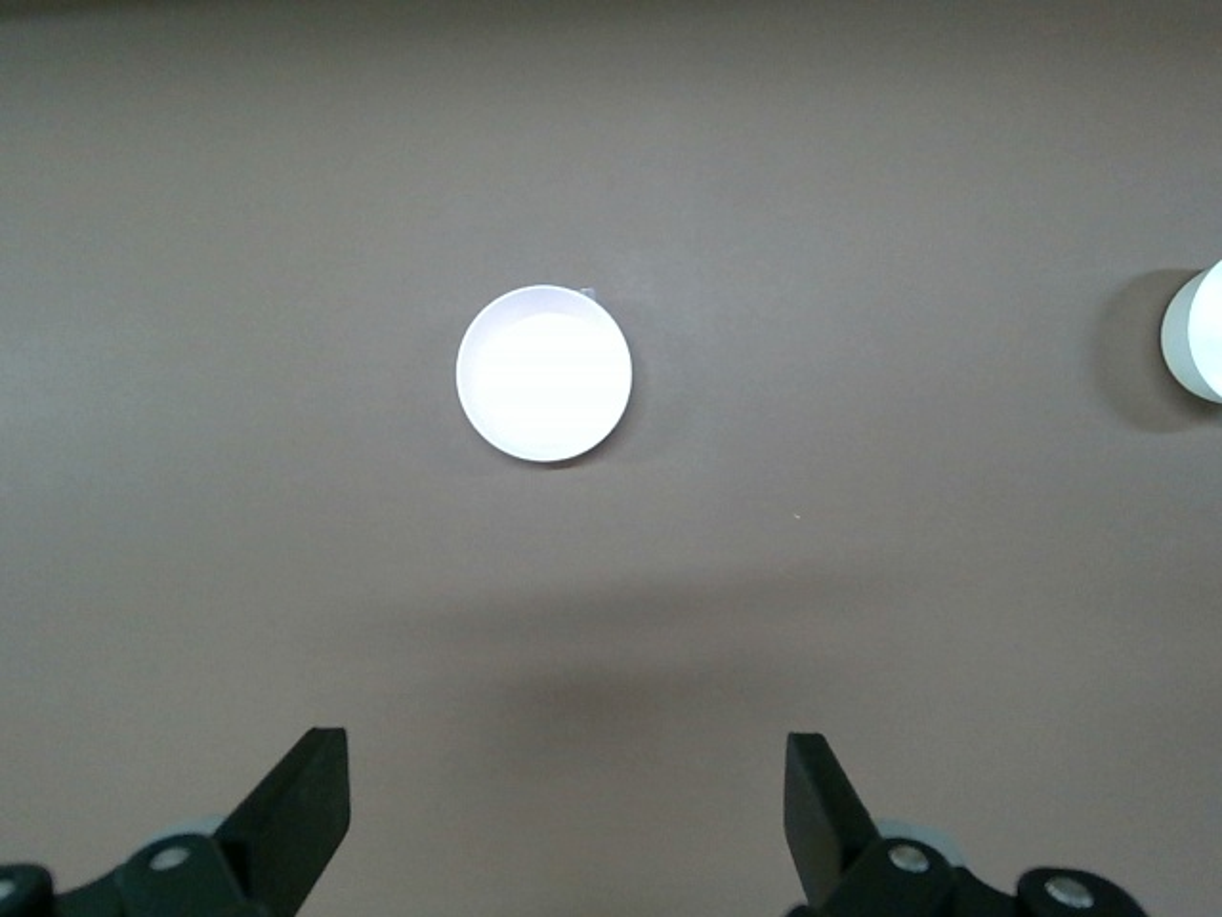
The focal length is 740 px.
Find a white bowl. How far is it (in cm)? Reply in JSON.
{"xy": [545, 362], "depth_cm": 54.3}
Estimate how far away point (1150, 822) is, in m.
0.56
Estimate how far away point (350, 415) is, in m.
0.55
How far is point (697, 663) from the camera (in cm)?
56.0
